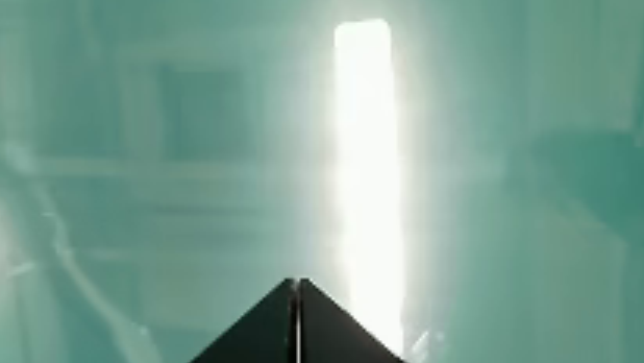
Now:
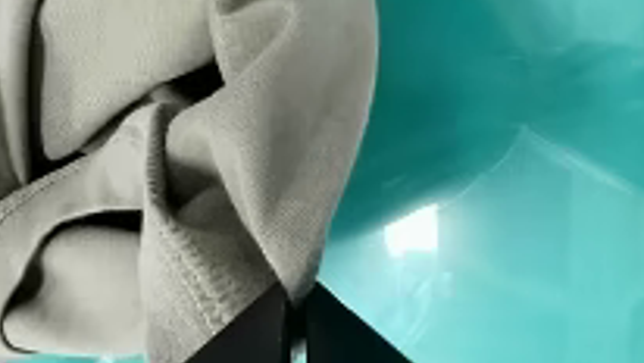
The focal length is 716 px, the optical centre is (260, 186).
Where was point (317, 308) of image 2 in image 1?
on the gripper
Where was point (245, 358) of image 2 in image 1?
on the gripper
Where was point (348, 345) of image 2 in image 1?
on the gripper
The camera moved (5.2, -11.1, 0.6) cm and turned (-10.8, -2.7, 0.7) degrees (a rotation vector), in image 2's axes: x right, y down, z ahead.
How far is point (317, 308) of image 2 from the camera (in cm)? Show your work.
Same point in image 1: it moves with the camera, so can't triangulate
Depth ~ 14.5 cm
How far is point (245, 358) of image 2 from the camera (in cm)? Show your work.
Same point in image 1: it moves with the camera, so can't triangulate
Depth ~ 12.2 cm
